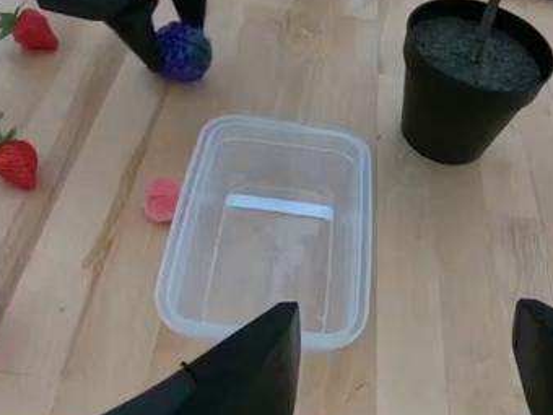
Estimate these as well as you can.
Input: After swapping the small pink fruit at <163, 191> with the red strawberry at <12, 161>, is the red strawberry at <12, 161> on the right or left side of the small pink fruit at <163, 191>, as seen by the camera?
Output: right
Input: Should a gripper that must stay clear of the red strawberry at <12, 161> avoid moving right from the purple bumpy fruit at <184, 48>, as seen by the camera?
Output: no
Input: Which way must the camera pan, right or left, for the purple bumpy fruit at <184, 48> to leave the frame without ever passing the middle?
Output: right
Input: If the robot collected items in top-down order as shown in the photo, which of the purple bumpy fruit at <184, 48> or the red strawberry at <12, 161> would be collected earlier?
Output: the purple bumpy fruit
